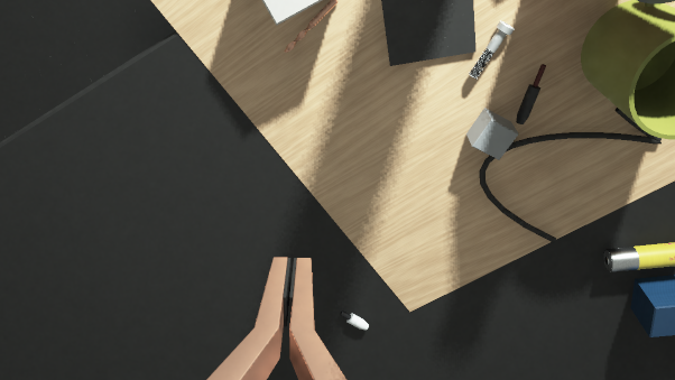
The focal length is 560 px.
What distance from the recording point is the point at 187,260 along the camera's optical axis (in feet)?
1.765

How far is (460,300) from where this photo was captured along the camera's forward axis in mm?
557

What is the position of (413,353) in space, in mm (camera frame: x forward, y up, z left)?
(594, -173, -80)

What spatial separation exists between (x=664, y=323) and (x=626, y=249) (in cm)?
7.5

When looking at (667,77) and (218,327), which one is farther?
(218,327)

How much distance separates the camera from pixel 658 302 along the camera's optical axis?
50.8 centimetres

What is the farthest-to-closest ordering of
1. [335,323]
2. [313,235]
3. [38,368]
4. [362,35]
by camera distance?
[38,368]
[335,323]
[313,235]
[362,35]

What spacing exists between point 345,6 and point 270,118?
10.9 cm

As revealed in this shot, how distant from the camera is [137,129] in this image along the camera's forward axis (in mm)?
470

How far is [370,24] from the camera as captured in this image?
42.4 cm

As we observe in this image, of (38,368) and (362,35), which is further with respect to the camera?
(38,368)

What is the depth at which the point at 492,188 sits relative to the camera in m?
0.493

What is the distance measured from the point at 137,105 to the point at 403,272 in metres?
0.284

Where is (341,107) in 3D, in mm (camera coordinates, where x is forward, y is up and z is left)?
(457, 68, -3)

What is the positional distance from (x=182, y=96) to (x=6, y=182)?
18.8 centimetres

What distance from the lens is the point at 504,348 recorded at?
0.588 meters

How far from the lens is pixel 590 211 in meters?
0.503
